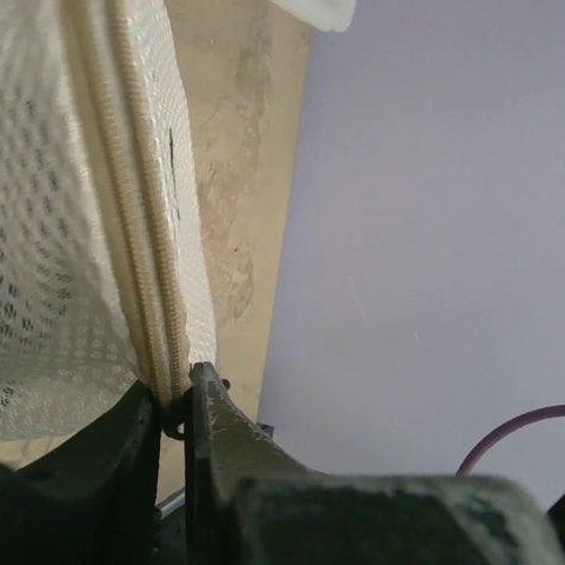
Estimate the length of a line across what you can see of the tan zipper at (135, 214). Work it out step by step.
Actual size ≈ 1.4 cm
Endpoints: (103, 221), (164, 208)
Size in pixels = √((164 - 103)² + (221 - 208)²) = 62 px
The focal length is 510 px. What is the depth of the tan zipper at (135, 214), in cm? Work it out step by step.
Distance from the camera = focal length · actual size / size in pixels = 510 · 1.4 / 62 = 11.5 cm
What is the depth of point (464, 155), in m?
0.561
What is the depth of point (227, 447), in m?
0.087
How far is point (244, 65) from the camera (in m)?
0.471
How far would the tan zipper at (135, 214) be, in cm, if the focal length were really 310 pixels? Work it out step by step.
Distance from the camera = focal length · actual size / size in pixels = 310 · 1.4 / 62 = 7.0 cm
